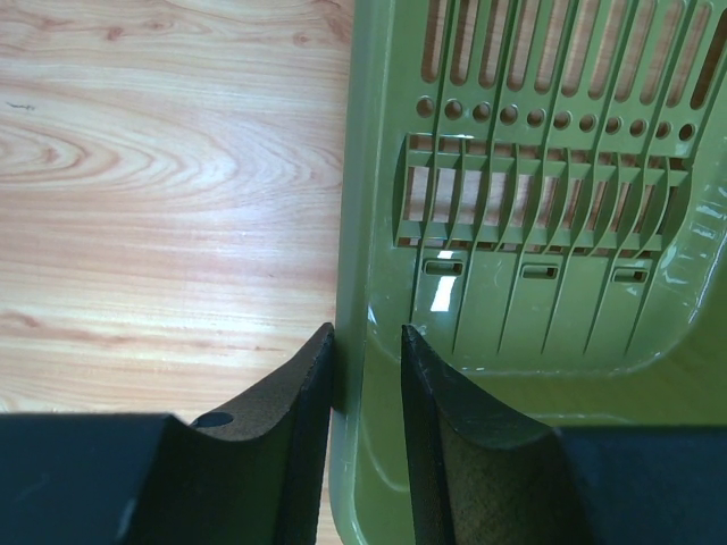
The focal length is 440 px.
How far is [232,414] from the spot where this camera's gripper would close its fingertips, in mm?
77

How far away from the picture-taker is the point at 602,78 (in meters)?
0.250

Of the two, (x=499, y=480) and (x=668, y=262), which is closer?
(x=499, y=480)

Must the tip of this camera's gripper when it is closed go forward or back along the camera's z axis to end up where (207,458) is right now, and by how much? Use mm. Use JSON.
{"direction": "back", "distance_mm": 109}

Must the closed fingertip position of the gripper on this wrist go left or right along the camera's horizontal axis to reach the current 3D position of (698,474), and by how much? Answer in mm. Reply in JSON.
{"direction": "right", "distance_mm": 24}

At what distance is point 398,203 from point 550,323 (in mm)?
134

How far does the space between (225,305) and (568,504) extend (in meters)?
0.288

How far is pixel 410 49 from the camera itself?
0.236 metres

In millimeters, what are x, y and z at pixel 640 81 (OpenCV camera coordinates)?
(153, -111, 249)

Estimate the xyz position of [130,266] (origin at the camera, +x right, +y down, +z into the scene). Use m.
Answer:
(-0.154, -0.006, 0.280)

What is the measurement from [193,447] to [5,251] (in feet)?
1.029

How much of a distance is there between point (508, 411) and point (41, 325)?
1.055 ft

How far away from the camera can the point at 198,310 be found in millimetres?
297

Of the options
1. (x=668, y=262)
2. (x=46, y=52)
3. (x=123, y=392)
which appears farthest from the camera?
(x=123, y=392)

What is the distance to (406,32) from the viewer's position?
0.232m

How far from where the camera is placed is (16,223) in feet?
0.862

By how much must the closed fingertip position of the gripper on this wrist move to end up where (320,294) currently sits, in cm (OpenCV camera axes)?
(-3.3, -0.8, 15.2)

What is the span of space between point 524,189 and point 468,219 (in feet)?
0.126

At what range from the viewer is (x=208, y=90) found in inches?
9.61

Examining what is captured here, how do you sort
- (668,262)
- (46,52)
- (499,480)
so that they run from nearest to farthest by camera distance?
(499,480)
(46,52)
(668,262)

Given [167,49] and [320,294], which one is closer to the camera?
[167,49]

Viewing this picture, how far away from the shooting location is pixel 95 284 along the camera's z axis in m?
0.283

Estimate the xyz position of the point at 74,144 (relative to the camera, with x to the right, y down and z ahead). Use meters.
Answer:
(-0.169, -0.074, 0.249)

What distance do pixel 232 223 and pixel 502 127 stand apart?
17.2cm

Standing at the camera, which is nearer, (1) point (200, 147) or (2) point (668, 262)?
(1) point (200, 147)

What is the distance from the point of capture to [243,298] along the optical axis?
297 mm

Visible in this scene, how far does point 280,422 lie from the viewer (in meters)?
0.071
